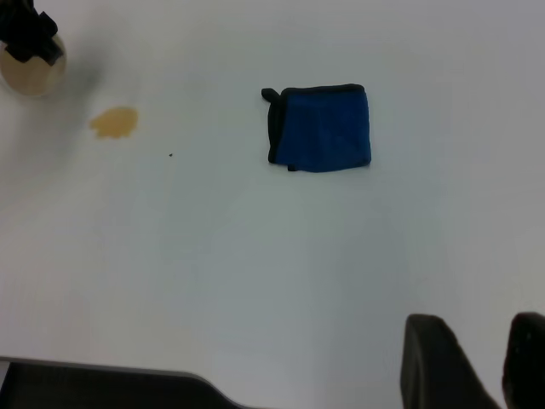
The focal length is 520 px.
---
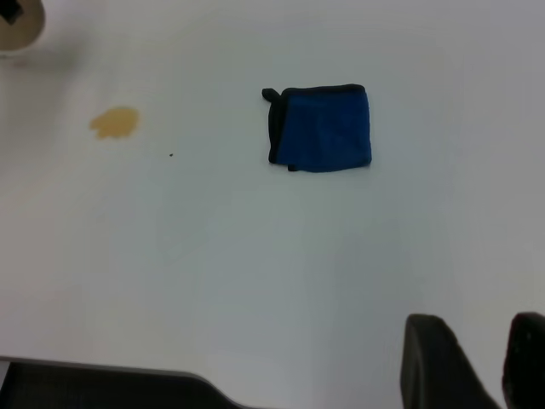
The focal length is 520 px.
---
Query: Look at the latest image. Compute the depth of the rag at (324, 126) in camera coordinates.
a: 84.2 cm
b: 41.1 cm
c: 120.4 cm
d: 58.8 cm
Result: d
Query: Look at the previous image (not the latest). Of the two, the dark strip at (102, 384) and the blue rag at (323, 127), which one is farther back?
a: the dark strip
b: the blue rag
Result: b
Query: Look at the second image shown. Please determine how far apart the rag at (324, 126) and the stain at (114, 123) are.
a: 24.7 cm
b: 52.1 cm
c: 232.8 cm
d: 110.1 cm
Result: a
